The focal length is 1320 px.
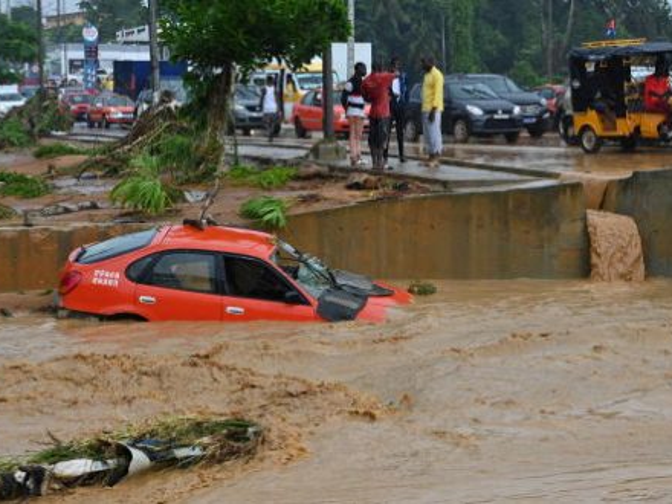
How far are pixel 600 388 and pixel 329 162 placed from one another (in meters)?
11.6

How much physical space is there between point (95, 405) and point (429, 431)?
270cm

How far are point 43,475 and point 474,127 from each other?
69.8 feet

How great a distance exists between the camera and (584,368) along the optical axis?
35.5 feet

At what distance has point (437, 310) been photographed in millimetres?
14156

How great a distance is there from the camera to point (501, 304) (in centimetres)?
1515

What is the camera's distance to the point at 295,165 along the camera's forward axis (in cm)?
2046

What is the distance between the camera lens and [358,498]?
7657 millimetres

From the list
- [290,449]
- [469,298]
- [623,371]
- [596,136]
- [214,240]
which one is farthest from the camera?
[596,136]

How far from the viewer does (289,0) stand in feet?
65.0

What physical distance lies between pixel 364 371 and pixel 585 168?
9.57 metres

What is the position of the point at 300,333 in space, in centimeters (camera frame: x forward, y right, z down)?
(1209, -33, 75)

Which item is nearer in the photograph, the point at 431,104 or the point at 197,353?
the point at 197,353

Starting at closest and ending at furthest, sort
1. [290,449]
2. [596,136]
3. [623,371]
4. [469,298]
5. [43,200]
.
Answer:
[290,449]
[623,371]
[469,298]
[43,200]
[596,136]

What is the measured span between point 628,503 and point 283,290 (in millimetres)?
5768

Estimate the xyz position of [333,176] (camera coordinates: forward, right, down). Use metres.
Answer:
(19.30, -0.03, -1.10)

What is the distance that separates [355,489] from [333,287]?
17.3 ft

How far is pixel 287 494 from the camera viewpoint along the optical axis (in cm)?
777

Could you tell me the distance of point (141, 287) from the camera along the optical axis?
1244 cm

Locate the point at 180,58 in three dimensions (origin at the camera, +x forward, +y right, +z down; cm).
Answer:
(2051, -239, -298)

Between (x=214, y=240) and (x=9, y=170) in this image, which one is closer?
(x=214, y=240)

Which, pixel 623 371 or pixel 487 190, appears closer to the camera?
pixel 623 371

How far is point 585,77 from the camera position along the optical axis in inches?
918
